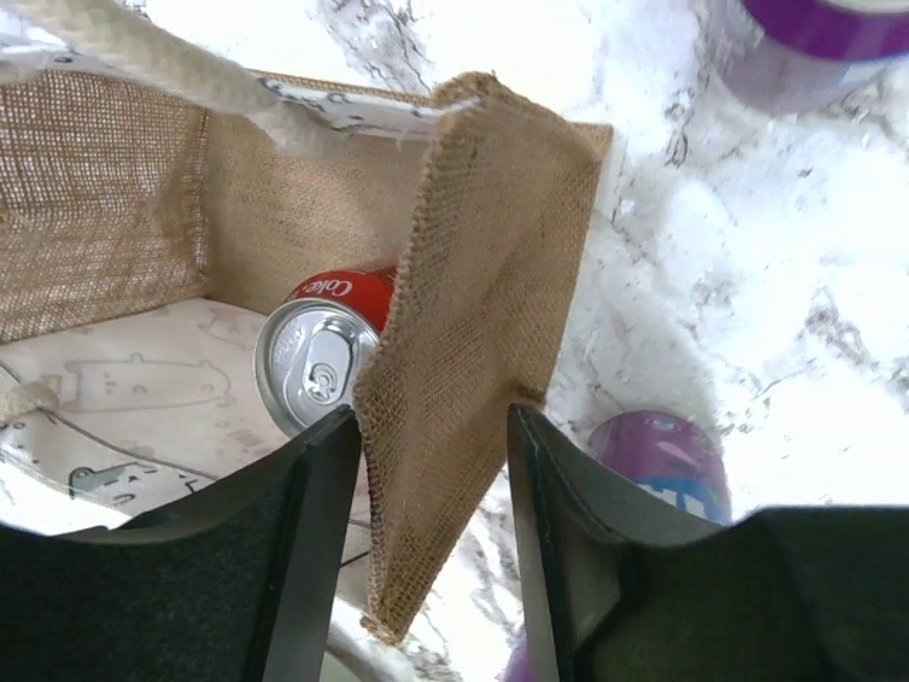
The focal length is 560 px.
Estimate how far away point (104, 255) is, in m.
0.256
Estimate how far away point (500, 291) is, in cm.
18.4
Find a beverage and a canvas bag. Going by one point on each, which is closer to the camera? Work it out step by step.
Beverage: at (314, 344), depth ≈ 17.4 cm
Canvas bag: at (147, 199), depth ≈ 27.1 cm
Comparison: 17.4 < 27.1
Answer: beverage
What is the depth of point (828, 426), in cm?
23.1
